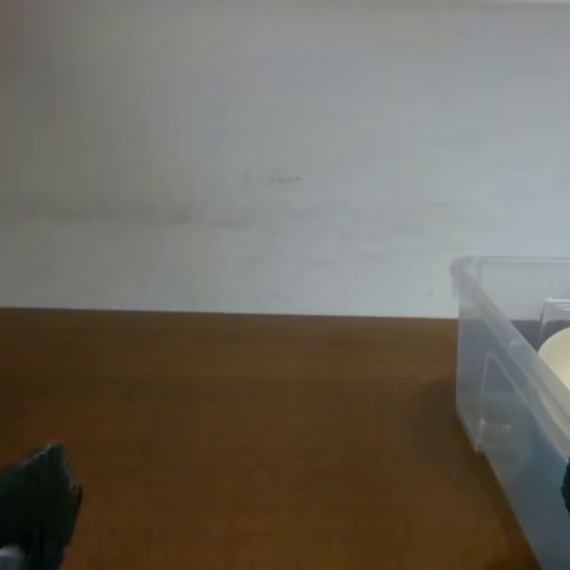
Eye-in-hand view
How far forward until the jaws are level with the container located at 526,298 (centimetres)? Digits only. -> 33.3
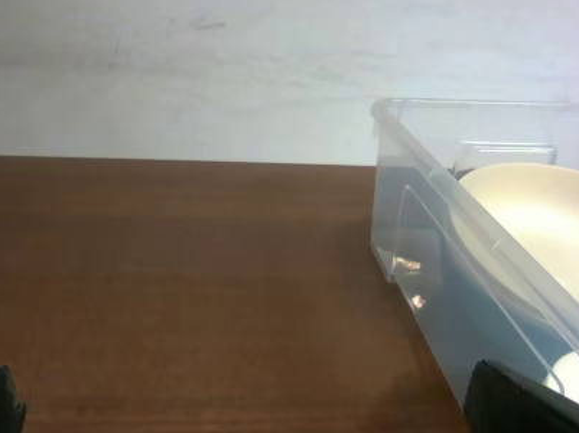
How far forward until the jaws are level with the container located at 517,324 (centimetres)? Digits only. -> 11.1
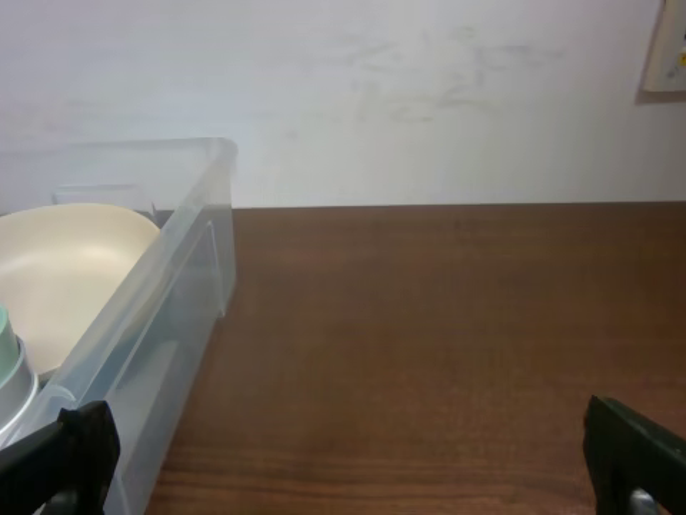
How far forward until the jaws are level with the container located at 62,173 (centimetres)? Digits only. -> 35.2
